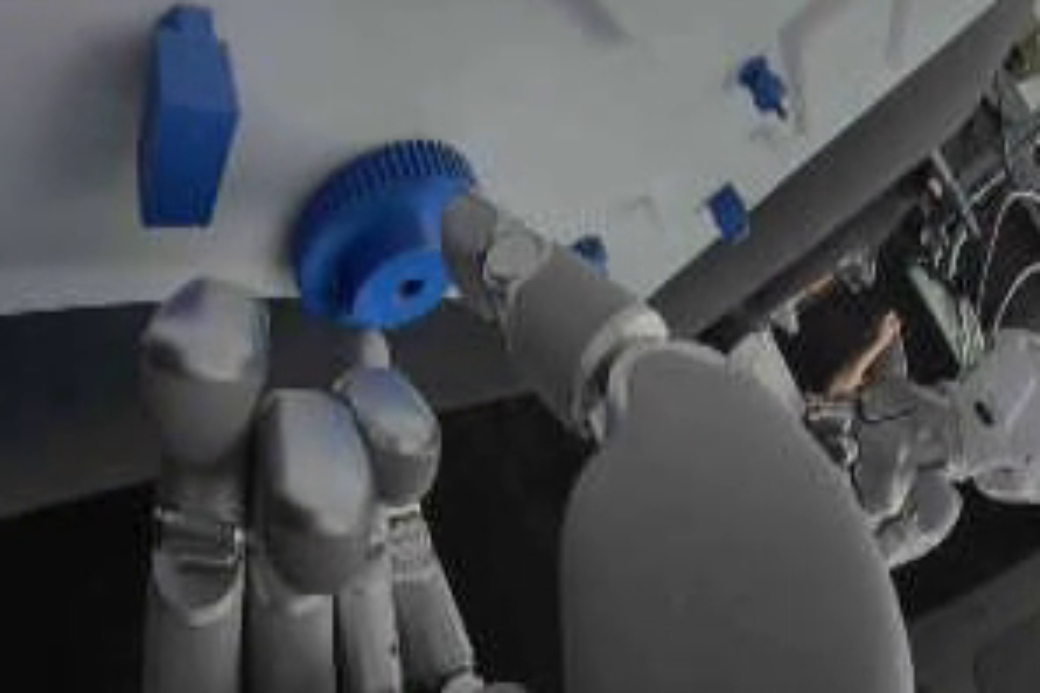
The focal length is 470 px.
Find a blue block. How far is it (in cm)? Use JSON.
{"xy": [187, 113], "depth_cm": 5.4}
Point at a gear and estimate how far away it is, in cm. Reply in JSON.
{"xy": [383, 232], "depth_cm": 11.9}
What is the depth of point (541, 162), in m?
0.154
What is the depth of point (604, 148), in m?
0.163
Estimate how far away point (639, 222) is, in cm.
23.5
